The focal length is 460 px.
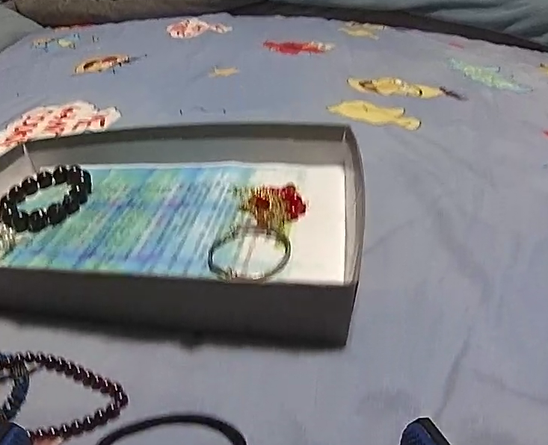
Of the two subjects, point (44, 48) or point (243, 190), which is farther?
point (44, 48)

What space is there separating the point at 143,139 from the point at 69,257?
136 mm

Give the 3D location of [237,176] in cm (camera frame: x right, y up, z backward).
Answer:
(-2.7, 3.5, -34.8)

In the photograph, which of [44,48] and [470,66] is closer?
[470,66]

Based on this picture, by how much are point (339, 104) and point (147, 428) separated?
0.422 meters

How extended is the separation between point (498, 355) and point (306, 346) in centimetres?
9.3

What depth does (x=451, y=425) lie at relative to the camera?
0.159 meters

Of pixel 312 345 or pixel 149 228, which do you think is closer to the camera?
pixel 312 345

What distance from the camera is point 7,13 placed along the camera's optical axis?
1.087 meters

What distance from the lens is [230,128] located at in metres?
0.357

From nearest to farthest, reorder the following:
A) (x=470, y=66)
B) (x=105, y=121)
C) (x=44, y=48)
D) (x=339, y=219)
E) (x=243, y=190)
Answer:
(x=339, y=219) < (x=243, y=190) < (x=105, y=121) < (x=470, y=66) < (x=44, y=48)

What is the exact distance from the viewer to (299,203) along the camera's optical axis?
0.986ft

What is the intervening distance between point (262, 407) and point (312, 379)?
25mm

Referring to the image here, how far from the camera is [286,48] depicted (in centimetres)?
79.4

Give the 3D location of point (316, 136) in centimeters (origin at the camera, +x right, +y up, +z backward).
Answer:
(3.3, 6.7, -35.0)

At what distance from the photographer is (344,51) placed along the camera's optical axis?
2.556ft

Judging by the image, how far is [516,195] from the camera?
1.095ft

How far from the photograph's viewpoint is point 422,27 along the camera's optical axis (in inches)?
42.53

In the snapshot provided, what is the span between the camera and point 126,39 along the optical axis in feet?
2.950

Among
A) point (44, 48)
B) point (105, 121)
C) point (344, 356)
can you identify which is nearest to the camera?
point (344, 356)

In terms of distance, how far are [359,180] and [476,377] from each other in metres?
0.134

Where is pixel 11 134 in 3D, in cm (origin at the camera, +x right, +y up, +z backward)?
(-30.2, 11.6, -47.4)

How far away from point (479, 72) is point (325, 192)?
22.28 inches
